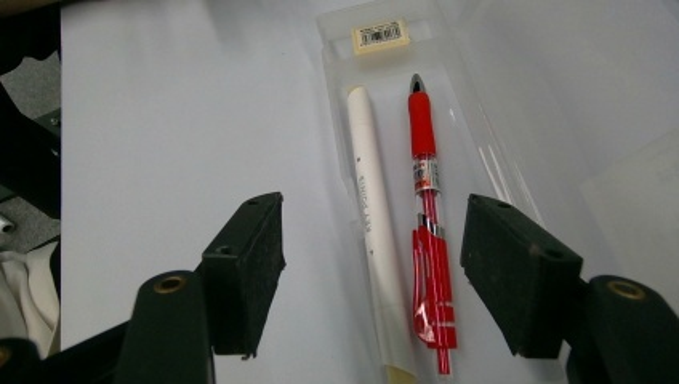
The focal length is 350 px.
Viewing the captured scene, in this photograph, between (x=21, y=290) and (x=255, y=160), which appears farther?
(x=21, y=290)

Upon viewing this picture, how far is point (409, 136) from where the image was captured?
0.19m

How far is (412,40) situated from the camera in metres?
0.22

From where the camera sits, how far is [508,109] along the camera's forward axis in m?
0.18

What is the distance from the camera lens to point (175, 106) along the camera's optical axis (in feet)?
0.75

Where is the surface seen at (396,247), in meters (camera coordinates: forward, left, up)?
(0.157, -0.026, -0.025)

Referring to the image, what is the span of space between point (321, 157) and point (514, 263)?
130mm

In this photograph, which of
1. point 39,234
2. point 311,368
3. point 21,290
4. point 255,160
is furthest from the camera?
point 39,234

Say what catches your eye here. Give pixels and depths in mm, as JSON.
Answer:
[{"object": "plain white pen", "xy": [372, 216], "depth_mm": 160}, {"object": "small cream block eraser", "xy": [381, 36], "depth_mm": 203}, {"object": "glossy red pen", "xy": [428, 240], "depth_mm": 151}]

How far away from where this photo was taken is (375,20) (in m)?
0.23

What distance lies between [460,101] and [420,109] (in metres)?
0.03

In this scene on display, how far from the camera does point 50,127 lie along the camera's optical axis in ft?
4.22

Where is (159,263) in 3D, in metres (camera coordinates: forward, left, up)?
(0.180, 0.093, -0.037)

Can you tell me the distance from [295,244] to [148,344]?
0.391 ft

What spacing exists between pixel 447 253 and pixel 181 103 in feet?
0.62

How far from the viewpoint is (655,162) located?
10.0cm

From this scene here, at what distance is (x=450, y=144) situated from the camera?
180mm

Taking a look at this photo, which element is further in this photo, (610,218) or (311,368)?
(311,368)
